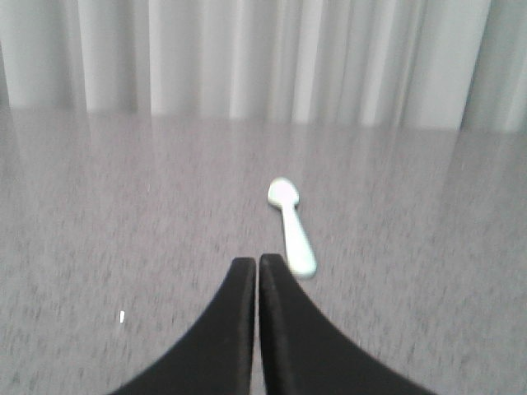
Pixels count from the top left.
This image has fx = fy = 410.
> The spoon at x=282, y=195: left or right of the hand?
Right.
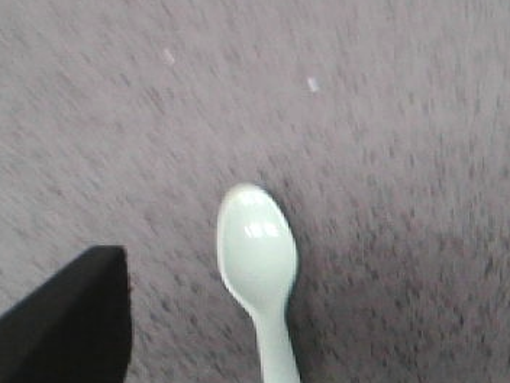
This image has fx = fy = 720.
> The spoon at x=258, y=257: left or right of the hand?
Left.
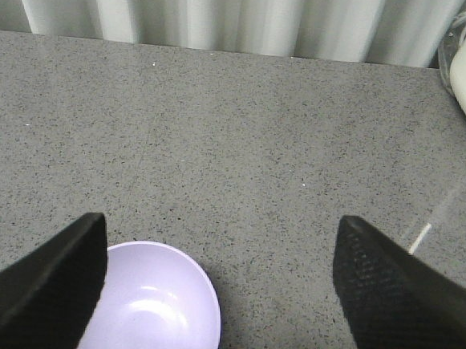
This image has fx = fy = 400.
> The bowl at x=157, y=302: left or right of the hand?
Left.
